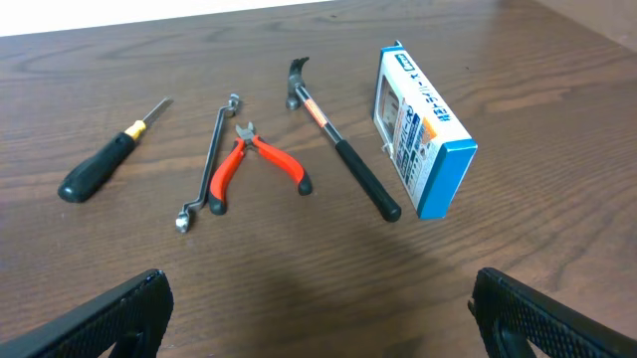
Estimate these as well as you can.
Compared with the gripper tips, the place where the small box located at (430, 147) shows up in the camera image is higher.
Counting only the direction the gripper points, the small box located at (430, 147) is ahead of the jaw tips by 5.3 inches.
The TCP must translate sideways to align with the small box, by 3.0 inches to the right.
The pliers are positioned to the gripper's left.
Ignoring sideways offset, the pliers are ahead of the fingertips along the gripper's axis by 8.5 inches.
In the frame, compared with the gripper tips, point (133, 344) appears lower.
